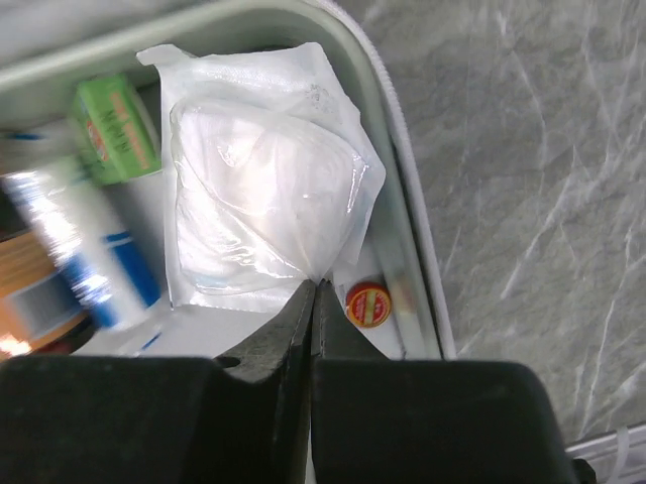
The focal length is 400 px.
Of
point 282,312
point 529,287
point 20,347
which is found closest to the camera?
point 282,312

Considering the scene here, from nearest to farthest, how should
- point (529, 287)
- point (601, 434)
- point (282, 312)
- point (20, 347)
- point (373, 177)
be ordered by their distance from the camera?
point (282, 312) → point (373, 177) → point (20, 347) → point (529, 287) → point (601, 434)

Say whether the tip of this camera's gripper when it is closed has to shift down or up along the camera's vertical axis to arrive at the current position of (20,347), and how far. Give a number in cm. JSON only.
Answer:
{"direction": "down", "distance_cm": 2.8}

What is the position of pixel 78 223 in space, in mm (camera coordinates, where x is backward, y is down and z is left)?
(-167, -7, 107)

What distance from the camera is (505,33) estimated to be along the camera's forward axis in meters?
0.198

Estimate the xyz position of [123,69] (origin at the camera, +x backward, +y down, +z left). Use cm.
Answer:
(-13.6, -5.9, 7.2)

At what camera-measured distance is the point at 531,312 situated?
0.252m

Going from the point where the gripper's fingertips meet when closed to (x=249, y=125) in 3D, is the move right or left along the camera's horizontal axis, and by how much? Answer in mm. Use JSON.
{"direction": "left", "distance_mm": 20}

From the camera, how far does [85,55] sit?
11.4 cm

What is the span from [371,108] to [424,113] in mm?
92

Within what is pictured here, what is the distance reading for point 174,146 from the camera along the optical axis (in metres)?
0.130

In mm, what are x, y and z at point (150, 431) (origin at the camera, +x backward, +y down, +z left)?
(-30, 15, 14)

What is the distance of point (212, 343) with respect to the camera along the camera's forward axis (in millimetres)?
225

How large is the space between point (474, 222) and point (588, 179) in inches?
2.79

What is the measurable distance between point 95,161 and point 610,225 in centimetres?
28.1

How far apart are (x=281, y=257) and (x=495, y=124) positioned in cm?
14.6

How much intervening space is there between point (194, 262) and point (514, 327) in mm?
208

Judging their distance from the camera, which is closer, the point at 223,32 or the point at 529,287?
the point at 223,32

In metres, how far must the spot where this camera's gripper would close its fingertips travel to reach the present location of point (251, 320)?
0.087

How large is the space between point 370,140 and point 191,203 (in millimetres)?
64

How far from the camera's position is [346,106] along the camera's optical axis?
125 millimetres

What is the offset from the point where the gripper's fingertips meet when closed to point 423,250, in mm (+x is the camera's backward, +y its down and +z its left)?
(11, -15, -38)

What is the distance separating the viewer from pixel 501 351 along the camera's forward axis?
25.9 cm

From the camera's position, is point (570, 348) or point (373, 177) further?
point (570, 348)

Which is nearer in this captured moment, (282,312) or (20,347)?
(282,312)

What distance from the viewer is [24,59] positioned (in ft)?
0.371

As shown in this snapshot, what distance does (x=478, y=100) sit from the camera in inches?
8.14
